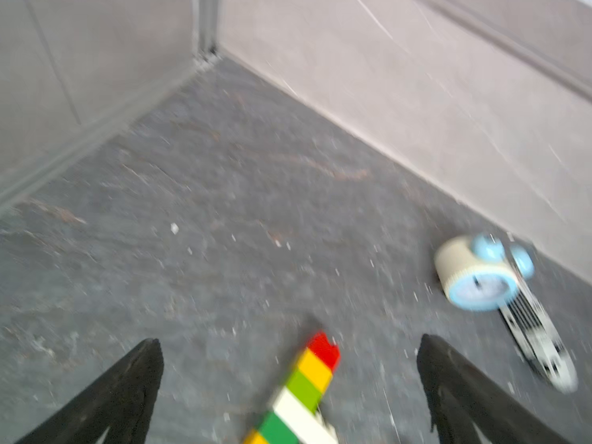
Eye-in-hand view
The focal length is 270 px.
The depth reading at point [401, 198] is 470mm.
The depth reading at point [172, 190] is 345mm.
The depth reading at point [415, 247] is 427mm.
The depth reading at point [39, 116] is 336mm.
